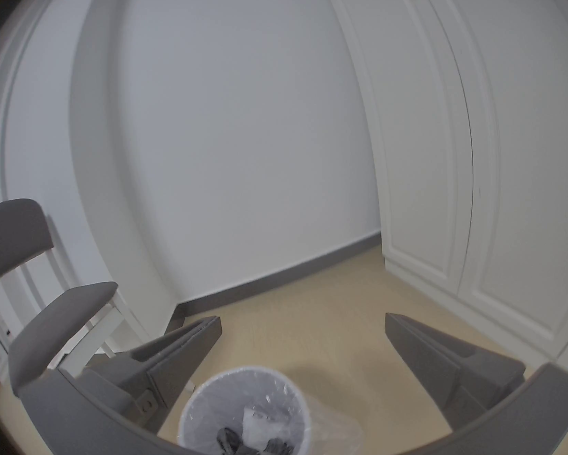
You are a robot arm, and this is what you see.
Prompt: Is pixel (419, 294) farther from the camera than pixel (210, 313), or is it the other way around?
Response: pixel (210, 313)

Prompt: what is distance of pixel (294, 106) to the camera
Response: around 28.0 in

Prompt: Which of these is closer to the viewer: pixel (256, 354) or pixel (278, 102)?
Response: pixel (256, 354)

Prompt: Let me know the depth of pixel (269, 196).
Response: around 31.3 in

